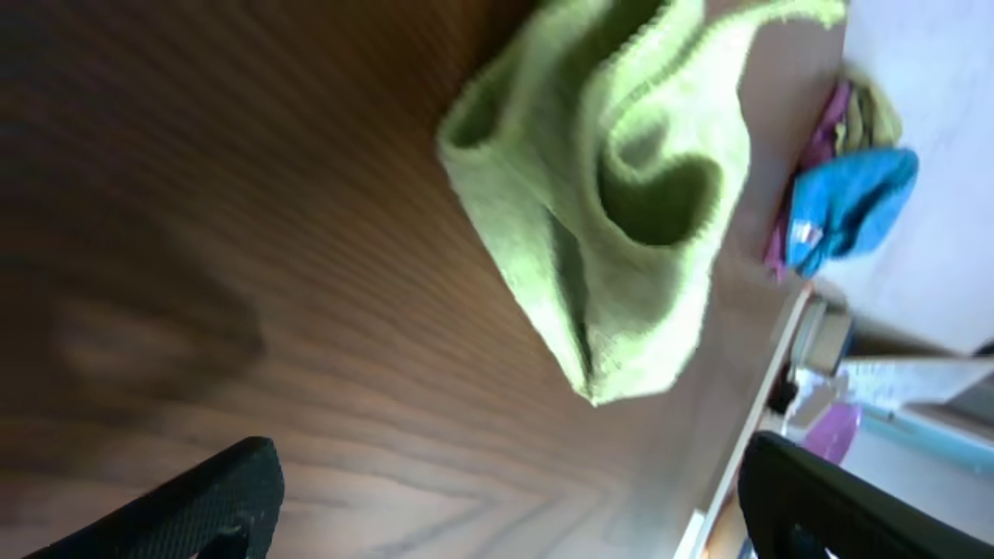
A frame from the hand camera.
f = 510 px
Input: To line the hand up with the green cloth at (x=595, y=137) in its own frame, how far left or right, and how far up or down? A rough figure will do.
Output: 2 centimeters right, 5 centimeters up
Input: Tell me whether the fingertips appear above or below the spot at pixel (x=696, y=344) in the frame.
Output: below
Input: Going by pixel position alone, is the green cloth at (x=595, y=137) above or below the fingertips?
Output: above
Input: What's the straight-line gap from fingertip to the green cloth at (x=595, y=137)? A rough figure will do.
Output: about 7 centimeters
